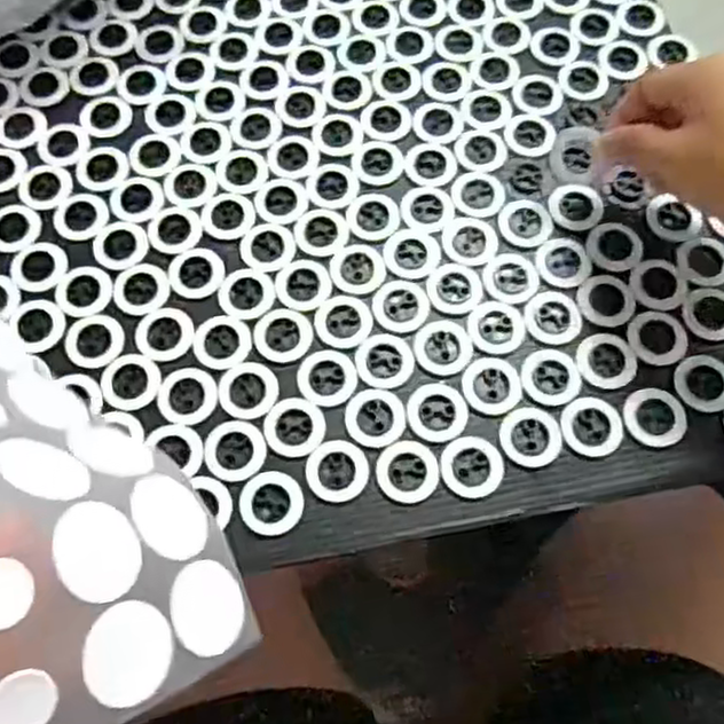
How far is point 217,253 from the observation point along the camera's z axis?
419mm

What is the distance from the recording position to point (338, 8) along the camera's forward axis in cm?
48.6

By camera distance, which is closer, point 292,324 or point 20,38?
point 292,324

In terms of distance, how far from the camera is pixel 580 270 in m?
0.42

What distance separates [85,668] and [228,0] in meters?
0.40

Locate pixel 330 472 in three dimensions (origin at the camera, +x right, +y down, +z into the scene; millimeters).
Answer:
(-15, 50, 377)

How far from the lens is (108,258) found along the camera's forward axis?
16.36 inches

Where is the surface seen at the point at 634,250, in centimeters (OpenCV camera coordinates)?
(13.9, -5.8, 42.7)

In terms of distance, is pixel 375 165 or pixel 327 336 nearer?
pixel 327 336

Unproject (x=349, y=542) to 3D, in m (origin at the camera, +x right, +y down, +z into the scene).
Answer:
(-0.006, 0.080, 0.369)

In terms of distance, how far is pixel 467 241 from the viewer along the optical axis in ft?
1.39

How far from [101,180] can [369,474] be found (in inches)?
8.50

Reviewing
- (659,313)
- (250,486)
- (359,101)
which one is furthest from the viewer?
(359,101)

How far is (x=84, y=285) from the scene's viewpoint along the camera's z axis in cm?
41.0

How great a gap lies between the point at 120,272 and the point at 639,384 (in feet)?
0.86

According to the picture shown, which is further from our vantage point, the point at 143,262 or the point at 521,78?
the point at 521,78

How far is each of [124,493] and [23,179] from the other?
9.94 inches

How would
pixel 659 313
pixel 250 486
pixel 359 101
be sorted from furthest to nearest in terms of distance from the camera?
1. pixel 359 101
2. pixel 659 313
3. pixel 250 486

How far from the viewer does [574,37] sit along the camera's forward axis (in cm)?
48.4

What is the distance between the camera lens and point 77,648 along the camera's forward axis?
22.7cm

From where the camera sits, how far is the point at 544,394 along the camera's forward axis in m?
0.40

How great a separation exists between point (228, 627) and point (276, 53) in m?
0.34

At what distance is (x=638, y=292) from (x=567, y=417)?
79 mm
